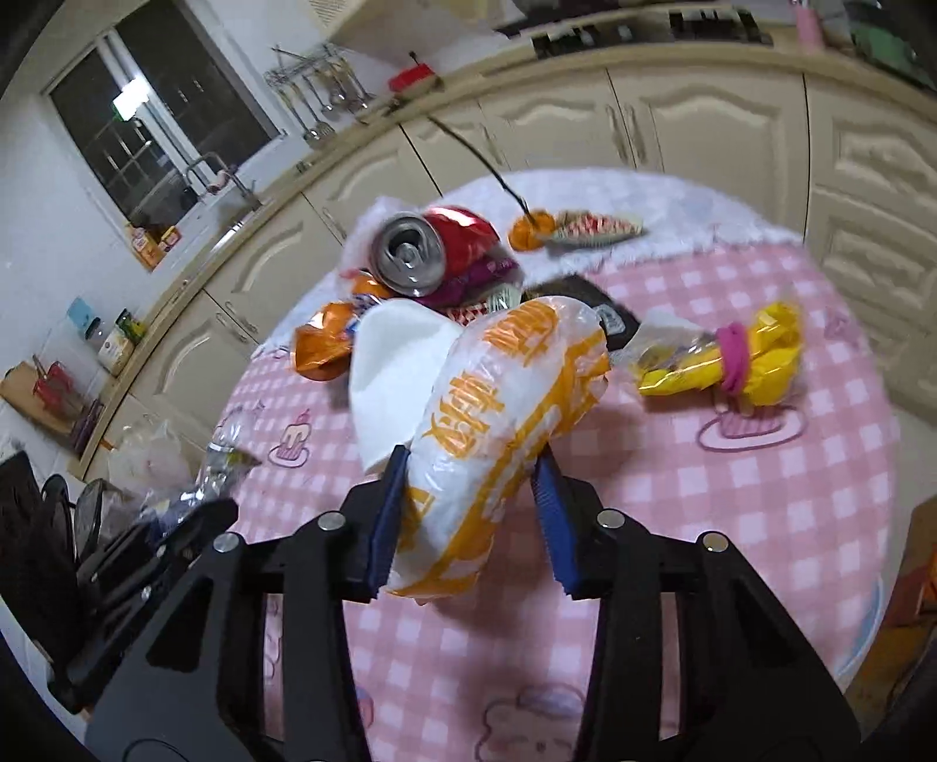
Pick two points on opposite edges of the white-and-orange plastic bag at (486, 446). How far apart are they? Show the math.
True size ≈ 3.8 cm
Edge pixels: (427, 406), (528, 475)
Apparent size = √((528 - 427)² + (475 - 406)²) = 122 px
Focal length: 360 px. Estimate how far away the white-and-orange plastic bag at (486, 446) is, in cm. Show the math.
Distance = focal length · true size / apparent size = 360 · 3.8 / 122 = 11.2 cm
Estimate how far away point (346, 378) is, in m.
0.277
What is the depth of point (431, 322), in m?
0.203
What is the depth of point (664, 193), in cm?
24.5
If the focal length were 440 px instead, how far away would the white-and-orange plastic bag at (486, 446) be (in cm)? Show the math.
Distance = focal length · true size / apparent size = 440 · 3.8 / 122 = 13.7 cm
